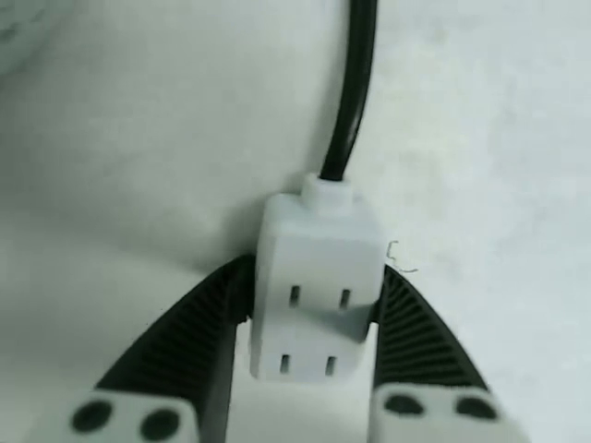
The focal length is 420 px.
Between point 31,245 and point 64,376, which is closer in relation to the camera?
point 31,245

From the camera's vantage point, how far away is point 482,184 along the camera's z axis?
10.8 centimetres

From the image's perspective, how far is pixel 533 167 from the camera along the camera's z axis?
10.5cm

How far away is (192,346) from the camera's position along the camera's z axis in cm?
9.5

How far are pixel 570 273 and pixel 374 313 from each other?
0.06 metres

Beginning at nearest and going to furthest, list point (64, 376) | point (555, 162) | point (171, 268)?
point (555, 162), point (171, 268), point (64, 376)

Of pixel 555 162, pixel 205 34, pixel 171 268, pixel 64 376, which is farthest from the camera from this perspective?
pixel 64 376

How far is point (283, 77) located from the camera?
8.9 centimetres

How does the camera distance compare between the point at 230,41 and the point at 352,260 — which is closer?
the point at 230,41

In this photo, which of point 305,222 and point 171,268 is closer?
point 305,222

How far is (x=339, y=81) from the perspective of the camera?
0.09 meters

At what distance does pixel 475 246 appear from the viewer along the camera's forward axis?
12.1cm

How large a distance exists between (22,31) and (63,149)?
27 millimetres

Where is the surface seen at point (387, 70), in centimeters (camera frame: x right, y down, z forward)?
(2.1, -3.1, 8.9)

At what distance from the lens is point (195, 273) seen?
0.419 feet

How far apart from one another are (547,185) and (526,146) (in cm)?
1.5

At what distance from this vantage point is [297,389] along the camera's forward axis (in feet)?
0.55

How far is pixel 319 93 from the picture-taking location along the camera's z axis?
9.2 centimetres

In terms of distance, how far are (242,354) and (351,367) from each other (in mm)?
48

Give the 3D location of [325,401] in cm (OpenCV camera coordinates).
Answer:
(1.4, 7.7, 17.3)

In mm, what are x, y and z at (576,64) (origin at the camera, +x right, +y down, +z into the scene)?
(60, -32, 88)

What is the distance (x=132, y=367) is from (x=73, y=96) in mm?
60
